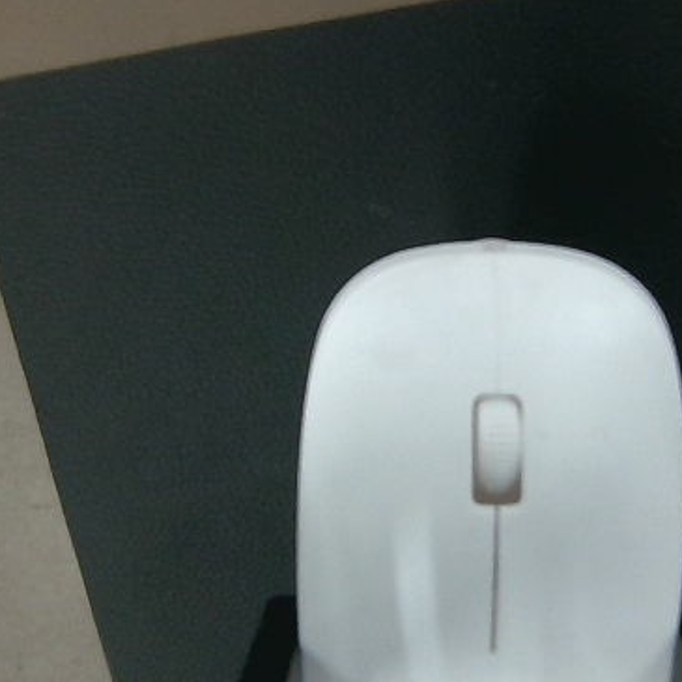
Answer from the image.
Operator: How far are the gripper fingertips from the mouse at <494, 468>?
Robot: About 0.049 meters from the mouse at <494, 468>.
